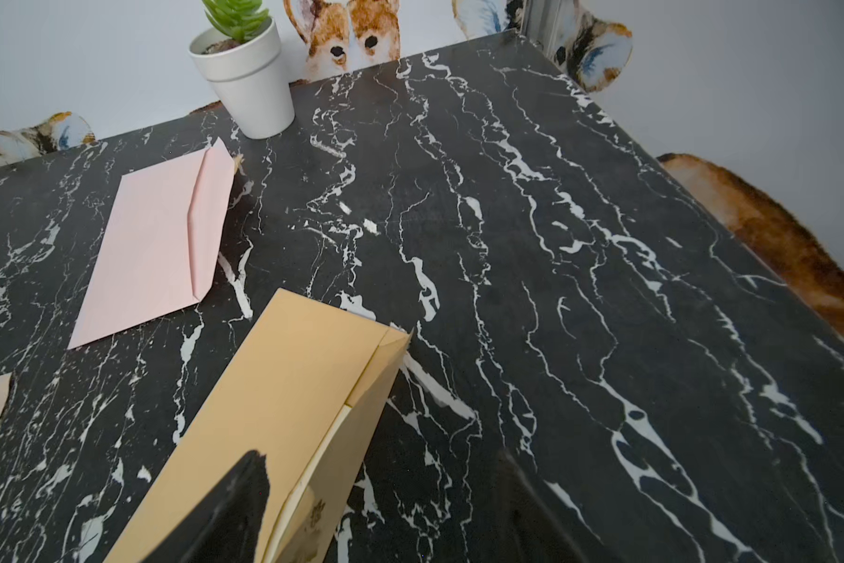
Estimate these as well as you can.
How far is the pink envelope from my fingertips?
11.8 inches
